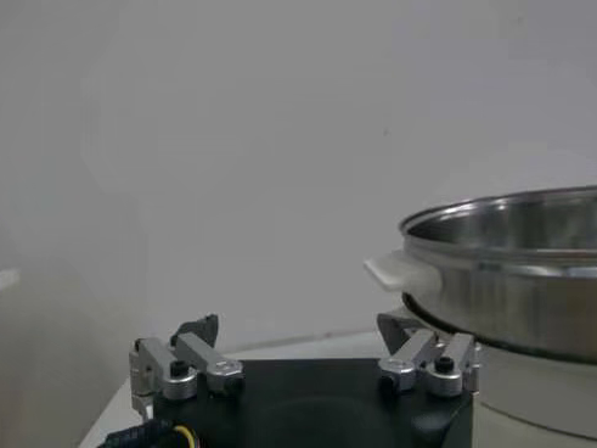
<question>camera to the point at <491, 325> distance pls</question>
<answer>I'd estimate 0.285 m.</answer>
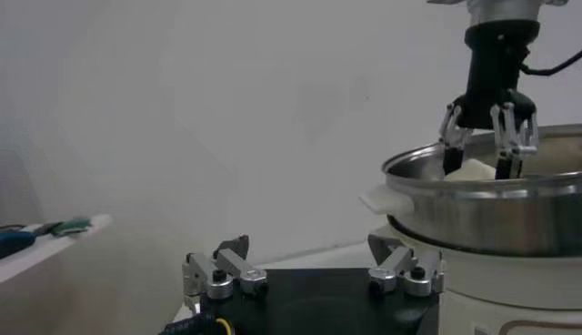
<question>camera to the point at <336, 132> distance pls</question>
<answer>I'd estimate 0.665 m.</answer>
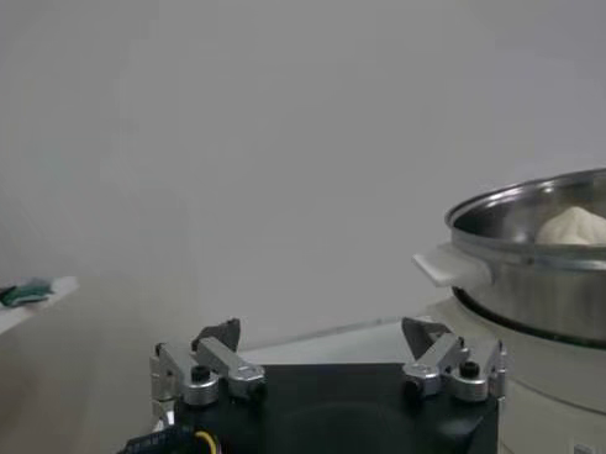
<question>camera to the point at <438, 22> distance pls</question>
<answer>I'd estimate 0.607 m.</answer>
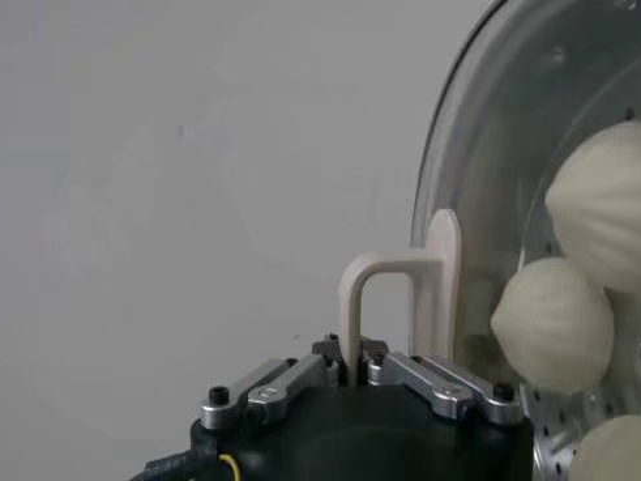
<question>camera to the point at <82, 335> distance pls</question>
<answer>I'd estimate 0.487 m.</answer>
